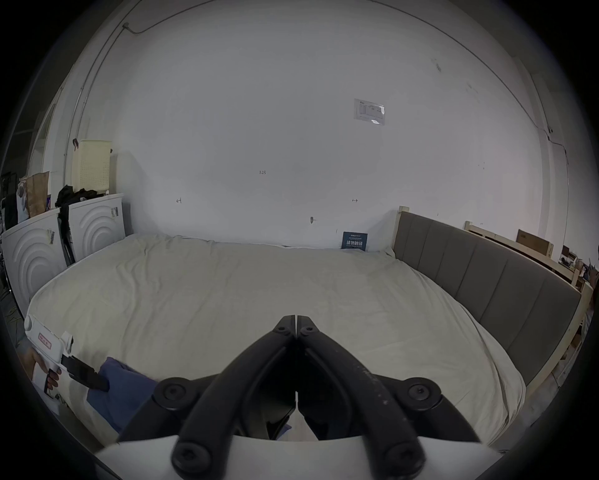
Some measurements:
Checking: how far is pixel 382,253 from my camera right now? Answer: Approx. 109 cm.
Say how far pixel 381,188 is from pixel 257,255. Answer: Approx. 91 cm.
For this photo, is pixel 265,341 or pixel 433,185 closer to the camera? Answer: Pixel 265,341.
